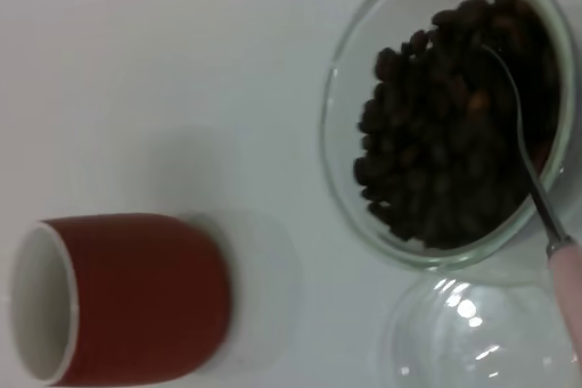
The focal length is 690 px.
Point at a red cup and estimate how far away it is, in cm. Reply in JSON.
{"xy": [121, 297], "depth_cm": 32.4}
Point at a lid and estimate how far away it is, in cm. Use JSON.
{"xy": [473, 360], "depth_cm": 27.6}
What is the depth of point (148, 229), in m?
0.355
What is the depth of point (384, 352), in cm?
30.7
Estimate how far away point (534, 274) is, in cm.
25.8
